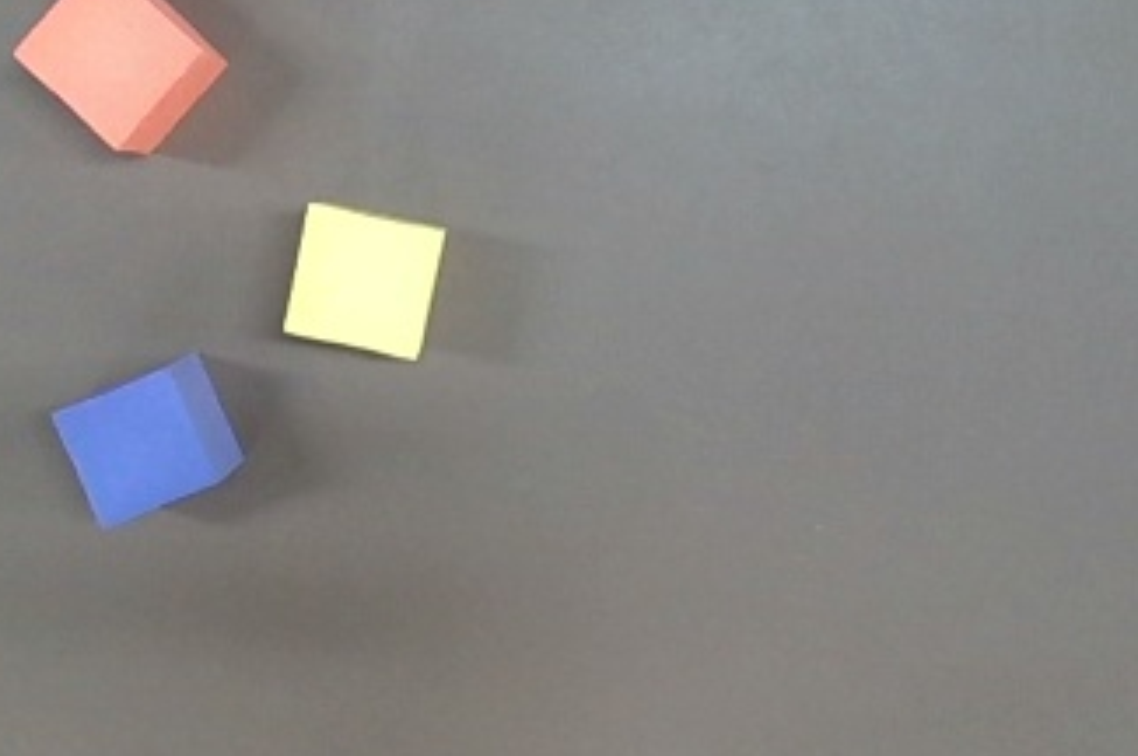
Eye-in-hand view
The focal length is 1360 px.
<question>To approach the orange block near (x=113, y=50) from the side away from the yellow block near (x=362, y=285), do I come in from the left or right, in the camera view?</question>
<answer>left</answer>
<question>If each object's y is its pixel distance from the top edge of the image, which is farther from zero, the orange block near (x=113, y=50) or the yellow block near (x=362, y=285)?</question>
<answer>the yellow block</answer>
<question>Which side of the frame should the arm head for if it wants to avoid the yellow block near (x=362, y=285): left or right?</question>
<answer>right</answer>
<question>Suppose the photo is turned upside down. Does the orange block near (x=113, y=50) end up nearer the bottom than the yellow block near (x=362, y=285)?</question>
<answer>yes</answer>
